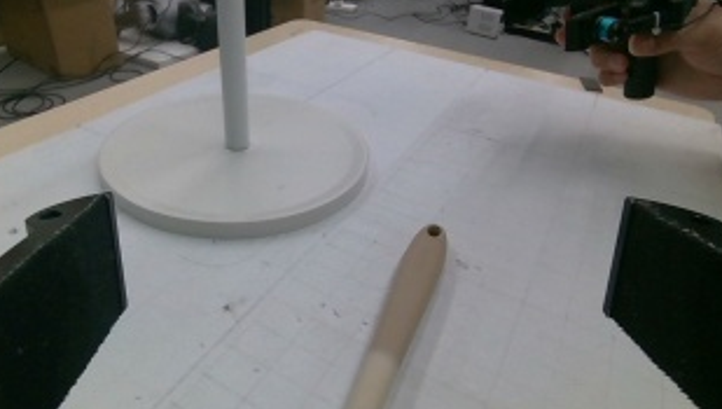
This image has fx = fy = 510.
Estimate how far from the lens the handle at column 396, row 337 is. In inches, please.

9.9

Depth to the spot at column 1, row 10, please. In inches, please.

79.0

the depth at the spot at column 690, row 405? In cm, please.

26.0

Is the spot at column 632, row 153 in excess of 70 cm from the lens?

No.

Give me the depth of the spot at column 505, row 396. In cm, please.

24.9

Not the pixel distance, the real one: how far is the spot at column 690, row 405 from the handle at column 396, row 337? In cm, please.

14.3

